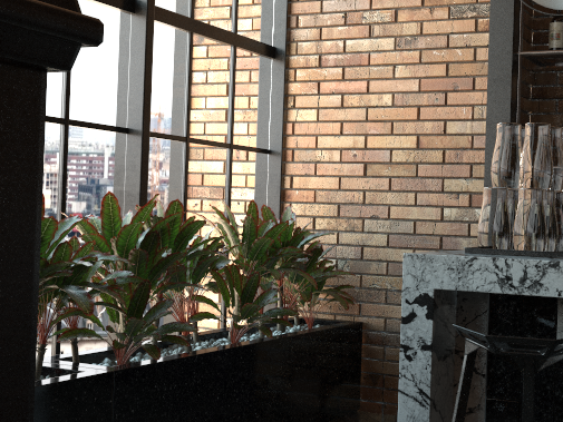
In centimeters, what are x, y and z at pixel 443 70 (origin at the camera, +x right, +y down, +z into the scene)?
(81, -70, 490)

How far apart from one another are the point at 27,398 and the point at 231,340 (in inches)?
140

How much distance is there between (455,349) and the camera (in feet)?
9.99

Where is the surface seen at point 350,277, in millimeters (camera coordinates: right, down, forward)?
(360, 347, 5128)

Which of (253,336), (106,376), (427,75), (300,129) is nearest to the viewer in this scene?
(106,376)

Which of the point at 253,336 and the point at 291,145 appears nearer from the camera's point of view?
the point at 253,336

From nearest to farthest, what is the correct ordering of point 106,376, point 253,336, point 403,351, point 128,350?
1. point 403,351
2. point 106,376
3. point 128,350
4. point 253,336

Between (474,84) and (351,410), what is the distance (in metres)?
1.75

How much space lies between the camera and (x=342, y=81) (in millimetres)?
5176

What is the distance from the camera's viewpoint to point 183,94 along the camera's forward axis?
4.64 metres

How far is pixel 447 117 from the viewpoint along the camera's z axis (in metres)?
4.89

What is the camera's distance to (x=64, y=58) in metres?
0.68

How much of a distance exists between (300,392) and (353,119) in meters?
1.48

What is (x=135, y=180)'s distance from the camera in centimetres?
425

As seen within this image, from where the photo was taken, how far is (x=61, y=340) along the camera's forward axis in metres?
3.37

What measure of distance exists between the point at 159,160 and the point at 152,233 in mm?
923

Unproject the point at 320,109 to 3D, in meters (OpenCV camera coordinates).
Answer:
(0.21, -0.54, 5.23)

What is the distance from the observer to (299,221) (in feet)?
17.3

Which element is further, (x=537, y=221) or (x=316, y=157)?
(x=316, y=157)

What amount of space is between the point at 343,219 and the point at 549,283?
2.50 m

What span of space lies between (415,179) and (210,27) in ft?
4.16

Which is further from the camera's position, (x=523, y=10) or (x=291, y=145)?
(x=291, y=145)

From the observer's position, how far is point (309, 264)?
4.68 meters
